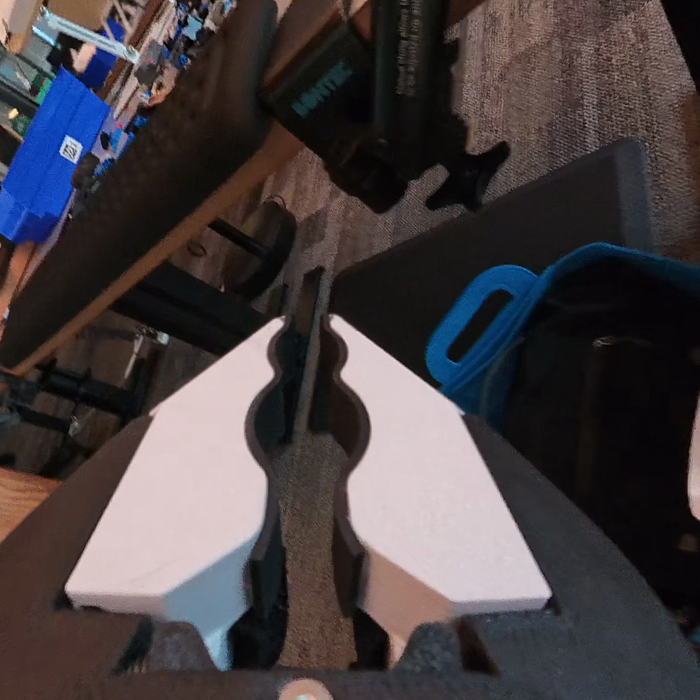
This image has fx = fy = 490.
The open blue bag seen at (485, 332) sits 27.7 in from the camera.
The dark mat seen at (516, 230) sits 41.5 in from the camera.
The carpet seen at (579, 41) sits 45.8 in from the camera.
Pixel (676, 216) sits 33.6 in from the camera.
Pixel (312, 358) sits 54.7 in from the camera.
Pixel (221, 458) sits 3.2 in from the camera.
